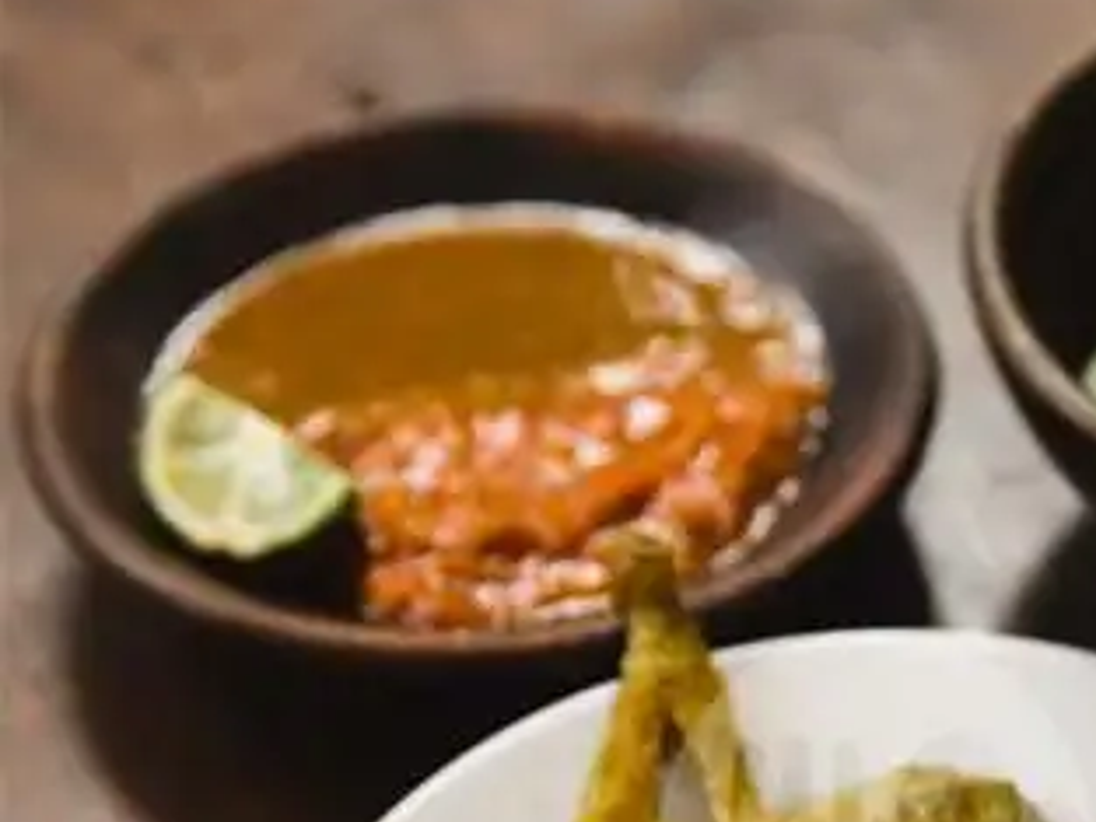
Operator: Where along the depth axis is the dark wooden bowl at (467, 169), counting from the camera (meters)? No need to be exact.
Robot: 0.78 meters
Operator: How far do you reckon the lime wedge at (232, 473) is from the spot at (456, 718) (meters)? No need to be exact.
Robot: 0.06 meters
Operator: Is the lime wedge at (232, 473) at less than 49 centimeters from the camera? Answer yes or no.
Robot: No
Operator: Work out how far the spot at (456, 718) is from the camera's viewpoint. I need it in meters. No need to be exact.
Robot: 0.69 meters
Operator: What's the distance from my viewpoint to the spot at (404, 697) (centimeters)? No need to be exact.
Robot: 69 centimeters
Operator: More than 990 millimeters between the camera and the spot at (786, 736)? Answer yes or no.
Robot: No
